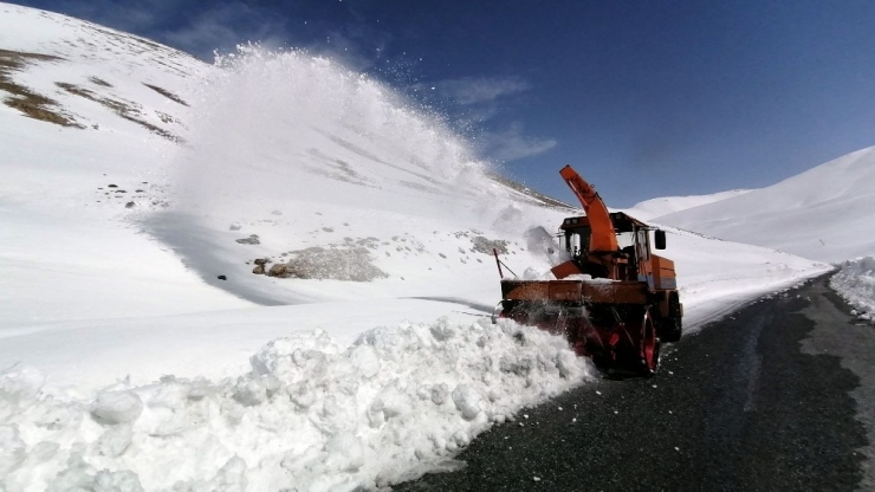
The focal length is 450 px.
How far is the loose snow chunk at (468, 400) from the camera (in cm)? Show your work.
Edges: (466, 384), (466, 420)
True span ≈ 36.0 cm
Span in pixels = 420 − 384 = 36 px
Depth = focal length × true span / span in pixels = 450 × 36.0 / 36 = 450.0 cm
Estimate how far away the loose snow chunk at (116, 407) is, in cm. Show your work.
Edges: (90, 410), (143, 405)
True span ≈ 36.2 cm
Span in pixels = √((143 − 90)² + (410 − 405)²) = 53 px
Depth = focal length × true span / span in pixels = 450 × 36.2 / 53 = 307.4 cm
